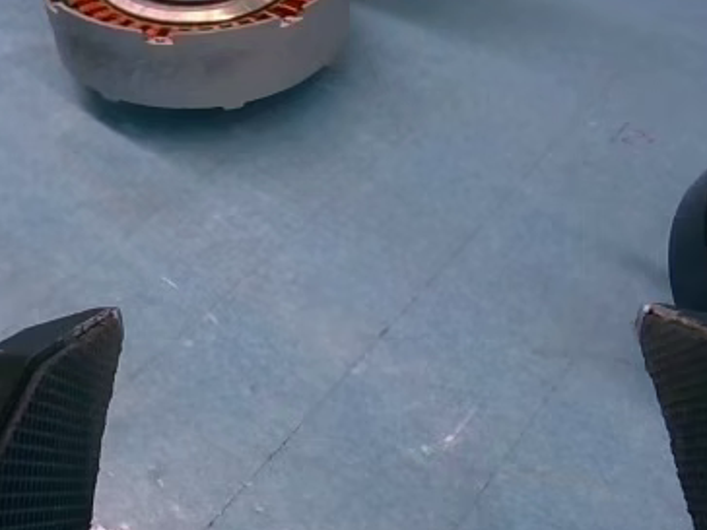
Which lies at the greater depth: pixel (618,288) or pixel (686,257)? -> Pixel (618,288)
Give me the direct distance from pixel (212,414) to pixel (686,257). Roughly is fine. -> 11 centimeters
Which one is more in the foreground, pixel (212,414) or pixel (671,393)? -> Pixel (671,393)
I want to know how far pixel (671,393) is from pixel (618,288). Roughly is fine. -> 10 centimeters
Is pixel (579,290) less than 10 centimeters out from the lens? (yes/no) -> No
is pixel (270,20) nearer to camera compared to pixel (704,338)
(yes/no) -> No
